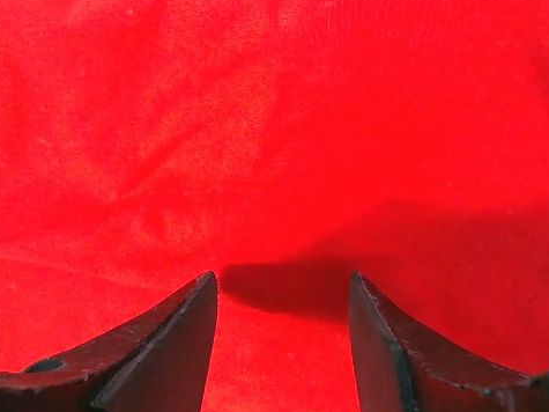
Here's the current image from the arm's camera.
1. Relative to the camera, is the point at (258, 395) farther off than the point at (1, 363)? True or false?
false
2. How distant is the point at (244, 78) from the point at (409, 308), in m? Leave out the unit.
0.096
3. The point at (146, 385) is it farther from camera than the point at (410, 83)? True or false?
false
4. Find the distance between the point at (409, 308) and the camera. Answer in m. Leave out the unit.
0.154
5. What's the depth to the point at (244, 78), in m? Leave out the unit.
0.151
